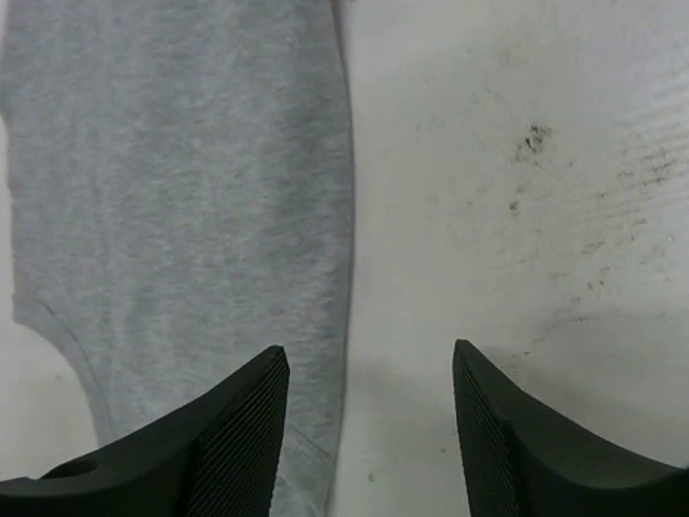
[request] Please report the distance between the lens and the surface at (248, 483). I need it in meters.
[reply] Approximately 0.11 meters.
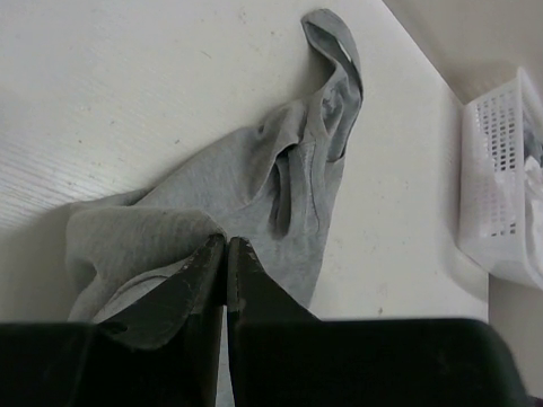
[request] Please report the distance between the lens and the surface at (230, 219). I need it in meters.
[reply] Approximately 0.36 meters.
